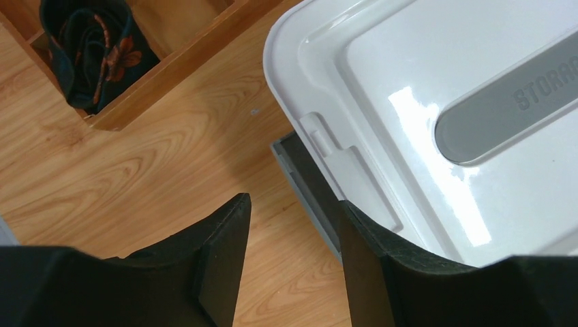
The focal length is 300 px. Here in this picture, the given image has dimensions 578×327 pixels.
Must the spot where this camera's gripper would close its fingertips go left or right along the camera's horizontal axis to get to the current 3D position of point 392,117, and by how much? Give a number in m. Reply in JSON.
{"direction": "right", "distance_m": 0.051}

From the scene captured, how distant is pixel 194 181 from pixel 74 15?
174 mm

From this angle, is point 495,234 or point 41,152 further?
point 41,152

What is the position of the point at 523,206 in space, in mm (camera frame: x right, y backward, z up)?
(122, -154, -21)

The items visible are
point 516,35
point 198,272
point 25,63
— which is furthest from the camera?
point 25,63

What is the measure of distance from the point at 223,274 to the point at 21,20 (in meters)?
0.325

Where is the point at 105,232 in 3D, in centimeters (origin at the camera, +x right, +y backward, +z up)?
(-20.2, -31.2, -7.1)

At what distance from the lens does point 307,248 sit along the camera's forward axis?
12.59 inches

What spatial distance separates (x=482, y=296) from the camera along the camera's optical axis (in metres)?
0.040

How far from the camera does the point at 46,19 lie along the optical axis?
226 millimetres

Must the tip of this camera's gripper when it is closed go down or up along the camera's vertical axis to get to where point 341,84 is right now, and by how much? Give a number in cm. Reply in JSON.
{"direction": "up", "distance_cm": 6.0}

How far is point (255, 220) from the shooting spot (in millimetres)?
316

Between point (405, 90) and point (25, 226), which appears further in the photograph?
point (25, 226)

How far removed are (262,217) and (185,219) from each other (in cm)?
8.3

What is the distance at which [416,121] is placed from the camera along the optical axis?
0.490ft

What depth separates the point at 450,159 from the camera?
15.1 cm

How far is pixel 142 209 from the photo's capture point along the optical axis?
1.023 ft

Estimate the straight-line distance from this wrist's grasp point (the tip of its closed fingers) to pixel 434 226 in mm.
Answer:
76

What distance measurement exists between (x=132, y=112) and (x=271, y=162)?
146 millimetres

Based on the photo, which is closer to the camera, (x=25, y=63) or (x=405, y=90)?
(x=405, y=90)

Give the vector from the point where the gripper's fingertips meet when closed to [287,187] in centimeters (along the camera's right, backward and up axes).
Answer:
(-0.7, -16.6, -0.4)

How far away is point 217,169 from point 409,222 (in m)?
0.215

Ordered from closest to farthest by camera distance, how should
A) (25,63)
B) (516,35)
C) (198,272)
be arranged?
(198,272), (516,35), (25,63)

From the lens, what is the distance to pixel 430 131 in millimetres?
150

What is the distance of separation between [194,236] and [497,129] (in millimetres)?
153

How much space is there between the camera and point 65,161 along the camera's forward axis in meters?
0.306

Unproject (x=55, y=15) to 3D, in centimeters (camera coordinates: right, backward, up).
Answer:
(-19.0, -23.1, 12.0)
